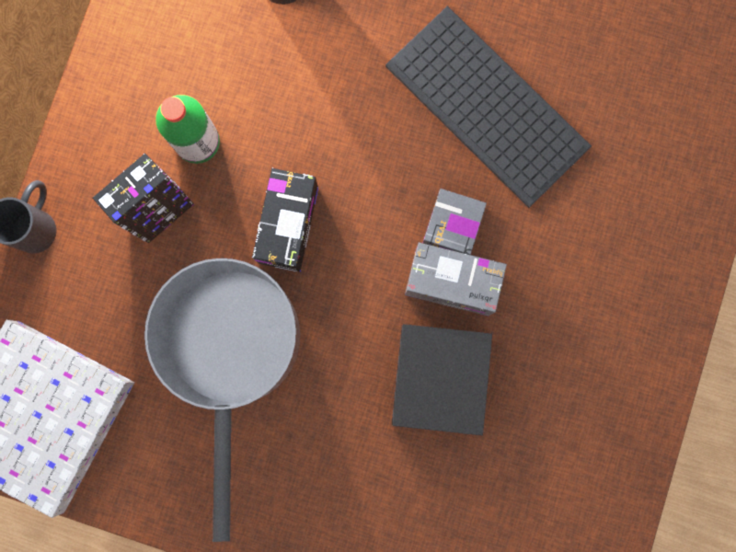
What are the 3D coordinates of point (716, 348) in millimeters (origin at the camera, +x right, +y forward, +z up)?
(783, 2005, -162)

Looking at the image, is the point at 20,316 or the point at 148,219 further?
the point at 20,316

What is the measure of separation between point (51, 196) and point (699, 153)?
37.83 inches

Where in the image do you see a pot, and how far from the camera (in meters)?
(222, 350), 1.288 meters

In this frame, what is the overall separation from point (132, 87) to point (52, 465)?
0.558m

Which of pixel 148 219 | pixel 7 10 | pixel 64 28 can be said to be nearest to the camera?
pixel 148 219

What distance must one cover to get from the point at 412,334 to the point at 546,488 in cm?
29.4

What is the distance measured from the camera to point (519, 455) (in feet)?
4.182

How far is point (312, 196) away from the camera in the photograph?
1.256m

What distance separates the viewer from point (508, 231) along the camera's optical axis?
1.310 metres

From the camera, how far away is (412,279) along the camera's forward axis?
1.226 meters

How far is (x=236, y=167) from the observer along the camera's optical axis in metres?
1.321

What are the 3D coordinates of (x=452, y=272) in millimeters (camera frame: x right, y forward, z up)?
(116, 1227, 4)

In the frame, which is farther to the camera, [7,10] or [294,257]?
[7,10]

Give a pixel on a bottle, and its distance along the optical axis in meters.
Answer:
(188,129), 1.192 meters

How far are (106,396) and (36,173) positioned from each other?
35.5cm

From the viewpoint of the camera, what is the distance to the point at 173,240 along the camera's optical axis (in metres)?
1.310

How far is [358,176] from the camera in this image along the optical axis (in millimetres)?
1320

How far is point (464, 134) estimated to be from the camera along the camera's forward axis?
1312 mm
